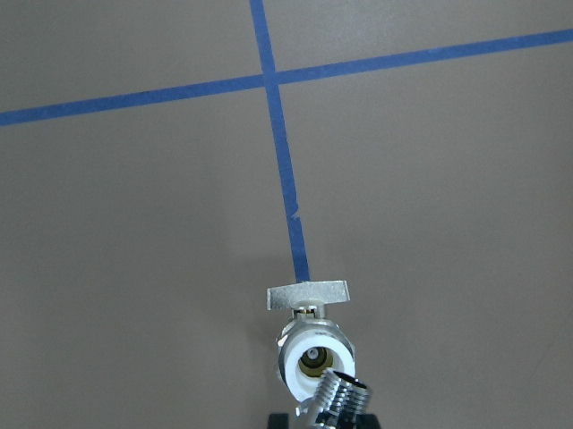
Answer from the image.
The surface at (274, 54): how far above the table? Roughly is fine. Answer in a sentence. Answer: Its height is 0 mm.
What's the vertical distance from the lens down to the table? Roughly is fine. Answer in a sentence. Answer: The camera is at 297 mm.
